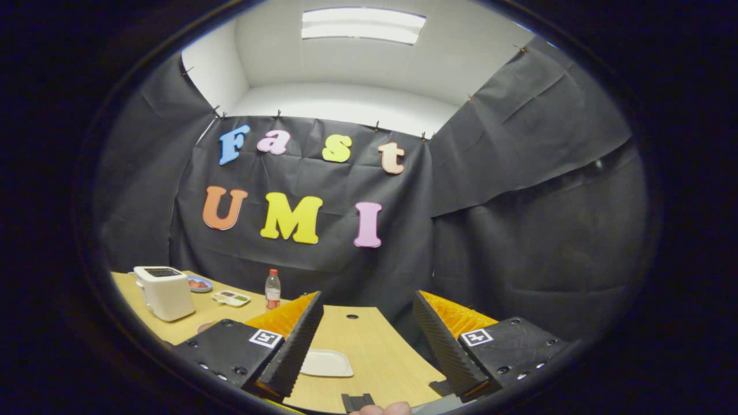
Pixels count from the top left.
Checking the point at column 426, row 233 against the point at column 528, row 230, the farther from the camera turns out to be the point at column 426, row 233.
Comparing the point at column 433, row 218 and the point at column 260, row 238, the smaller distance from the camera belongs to the point at column 260, row 238.
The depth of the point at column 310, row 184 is 44 inches.
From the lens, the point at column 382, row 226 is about 45 inches away.
